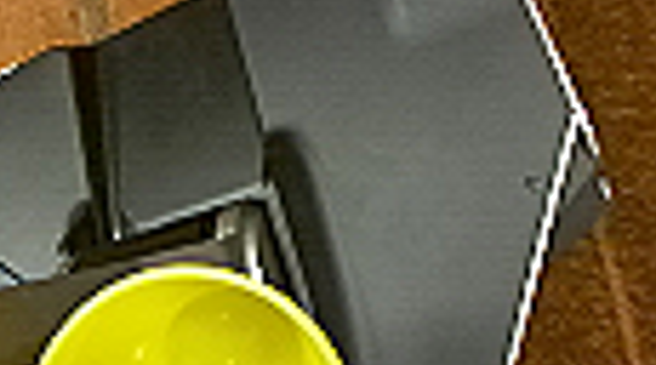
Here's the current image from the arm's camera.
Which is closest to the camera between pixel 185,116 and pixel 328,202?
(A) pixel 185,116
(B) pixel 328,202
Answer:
B
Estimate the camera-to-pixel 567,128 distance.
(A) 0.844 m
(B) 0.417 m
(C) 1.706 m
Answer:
B
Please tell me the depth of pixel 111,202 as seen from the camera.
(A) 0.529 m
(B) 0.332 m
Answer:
A
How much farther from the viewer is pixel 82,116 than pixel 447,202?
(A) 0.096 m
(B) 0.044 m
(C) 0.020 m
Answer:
A
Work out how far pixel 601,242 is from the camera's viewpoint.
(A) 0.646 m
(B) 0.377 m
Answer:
A
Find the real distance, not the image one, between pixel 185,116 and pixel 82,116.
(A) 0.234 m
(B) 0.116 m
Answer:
B
